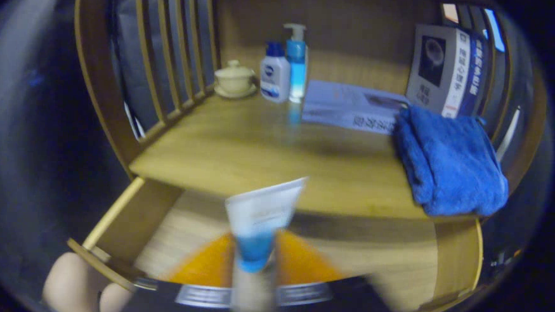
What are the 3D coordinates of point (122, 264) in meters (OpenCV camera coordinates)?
(-0.202, 0.170, 0.182)

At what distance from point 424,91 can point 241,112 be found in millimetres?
370

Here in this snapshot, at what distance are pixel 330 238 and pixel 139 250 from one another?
0.299m

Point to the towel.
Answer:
(448,165)

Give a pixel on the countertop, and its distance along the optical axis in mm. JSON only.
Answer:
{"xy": [250, 151], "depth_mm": 271}

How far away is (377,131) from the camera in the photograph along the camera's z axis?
1.040 feet

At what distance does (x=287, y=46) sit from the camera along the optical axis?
1.133 feet

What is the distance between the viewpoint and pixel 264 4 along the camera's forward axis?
33.2 cm

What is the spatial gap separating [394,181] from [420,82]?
0.930ft

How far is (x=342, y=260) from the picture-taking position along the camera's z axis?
0.257m

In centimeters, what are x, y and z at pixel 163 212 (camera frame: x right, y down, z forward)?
(-18.5, 10.8, 29.3)

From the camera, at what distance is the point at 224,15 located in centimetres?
35.7

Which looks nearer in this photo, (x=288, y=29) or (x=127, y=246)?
(x=127, y=246)

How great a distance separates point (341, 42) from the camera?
37.3 centimetres

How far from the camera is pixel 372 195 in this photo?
0.694 feet

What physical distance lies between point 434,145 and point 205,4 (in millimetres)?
503

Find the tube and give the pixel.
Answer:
(260, 222)

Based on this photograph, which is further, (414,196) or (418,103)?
(418,103)

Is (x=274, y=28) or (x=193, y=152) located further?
(x=274, y=28)

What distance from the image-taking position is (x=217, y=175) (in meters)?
0.233
